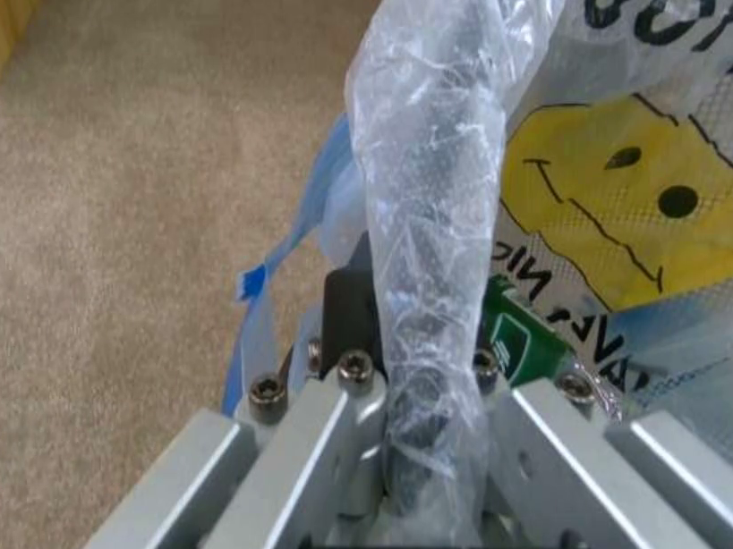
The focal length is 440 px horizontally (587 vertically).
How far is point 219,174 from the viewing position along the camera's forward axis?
0.59 meters

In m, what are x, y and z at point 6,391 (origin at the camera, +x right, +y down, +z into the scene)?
(-0.330, 0.081, 0.388)

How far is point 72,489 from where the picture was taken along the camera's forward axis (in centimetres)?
36.3

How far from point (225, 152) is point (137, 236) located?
0.16 m

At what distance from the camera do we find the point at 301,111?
2.271ft

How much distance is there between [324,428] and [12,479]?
1.352 feet

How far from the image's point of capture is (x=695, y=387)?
0.681 feet

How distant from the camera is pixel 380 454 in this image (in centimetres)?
9.9

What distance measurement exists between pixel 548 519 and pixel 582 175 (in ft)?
0.49

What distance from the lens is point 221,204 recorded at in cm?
56.2

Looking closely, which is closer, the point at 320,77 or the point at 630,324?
the point at 630,324

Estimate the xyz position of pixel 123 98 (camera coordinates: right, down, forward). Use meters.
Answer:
(-0.354, -0.192, 0.619)

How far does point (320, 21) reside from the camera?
86.5 centimetres

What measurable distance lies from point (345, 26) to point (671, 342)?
31.24 inches

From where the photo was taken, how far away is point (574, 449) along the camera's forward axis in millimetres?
78

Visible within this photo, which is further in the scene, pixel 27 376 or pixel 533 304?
pixel 27 376

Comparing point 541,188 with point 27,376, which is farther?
point 27,376

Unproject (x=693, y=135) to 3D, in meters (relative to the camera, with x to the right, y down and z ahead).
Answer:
(0.126, -0.040, 0.172)

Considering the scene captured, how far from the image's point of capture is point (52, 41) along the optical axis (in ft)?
2.12

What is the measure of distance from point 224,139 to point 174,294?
219 mm

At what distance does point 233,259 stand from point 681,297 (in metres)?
0.44

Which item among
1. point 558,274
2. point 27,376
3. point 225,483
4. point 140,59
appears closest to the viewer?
point 225,483

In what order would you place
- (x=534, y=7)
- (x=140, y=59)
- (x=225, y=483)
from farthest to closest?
(x=140, y=59)
(x=534, y=7)
(x=225, y=483)
